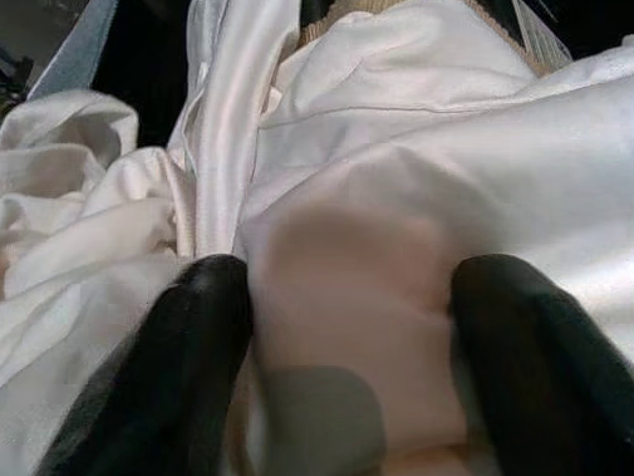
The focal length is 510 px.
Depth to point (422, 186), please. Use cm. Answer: Roughly 9.7 centimeters.
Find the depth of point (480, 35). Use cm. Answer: The camera is 13.7 centimeters from point (480, 35).
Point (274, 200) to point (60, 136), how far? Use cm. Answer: It's about 12.3 centimeters.
